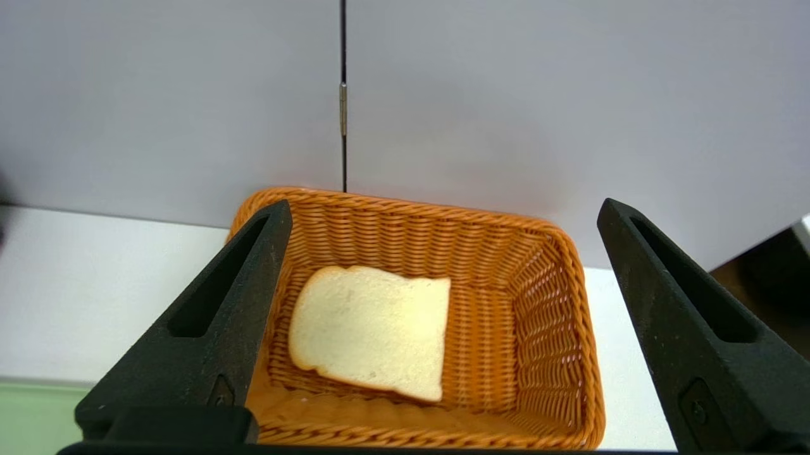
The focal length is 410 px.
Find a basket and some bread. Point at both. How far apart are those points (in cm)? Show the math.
Basket: pixel (521, 387), depth ≈ 36.4 cm
Bread: pixel (369, 313), depth ≈ 36.4 cm
Gap across the image ≈ 15.0 cm
Depth gap = 36.4 - 36.4 = 0.0 cm
Distance = sqrt(gap across the image^2 + depth gap^2) = sqrt(15.0^2 + 0.0^2) = 15.0 cm
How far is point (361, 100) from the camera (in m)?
0.284
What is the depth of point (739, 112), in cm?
27.6
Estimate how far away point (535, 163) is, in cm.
32.8
